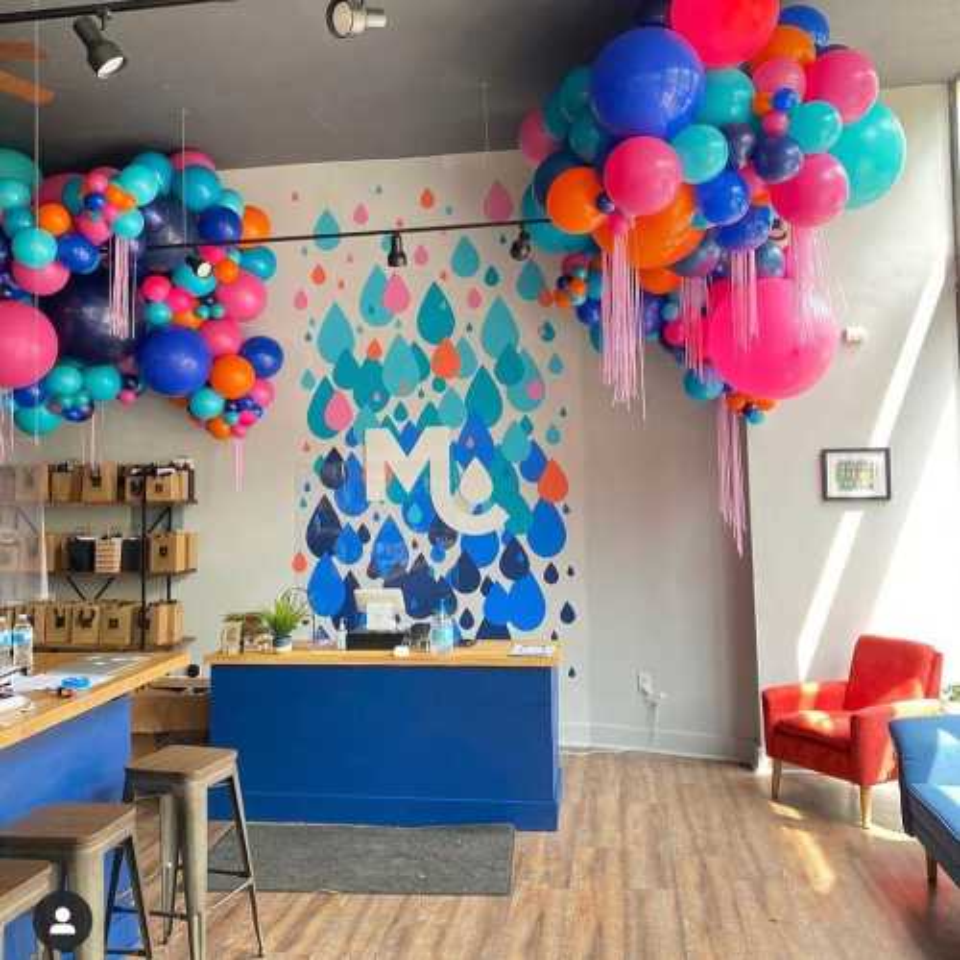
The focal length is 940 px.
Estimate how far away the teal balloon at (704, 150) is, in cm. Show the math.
Opposite edges: (699, 123), (699, 185)
True size ≈ 23.8 cm
Size in pixels = 185 - 123 = 62 px
Distance from the camera = focal length · true size / size in pixels = 940 · 23.8 / 62 = 360.8 cm
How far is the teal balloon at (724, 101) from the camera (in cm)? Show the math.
Opposite edges: (695, 113), (753, 113)
True size ≈ 23.0 cm
Size in pixels = 753 - 695 = 58 px
Distance from the camera = focal length · true size / size in pixels = 940 · 23.0 / 58 = 372.8 cm
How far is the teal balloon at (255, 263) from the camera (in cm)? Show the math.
Opposite edges: (239, 263), (276, 263)
True size ≈ 22.8 cm
Size in pixels = 276 - 239 = 37 px
Distance from the camera = focal length · true size / size in pixels = 940 · 22.8 / 37 = 579.2 cm
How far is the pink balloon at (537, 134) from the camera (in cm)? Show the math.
Opposite edges: (524, 118), (544, 159)
True size ≈ 23.0 cm
Size in pixels = √((544 - 524)² + (159 - 118)²) = 46 px
Distance from the camera = focal length · true size / size in pixels = 940 · 23.0 / 46 = 470.0 cm
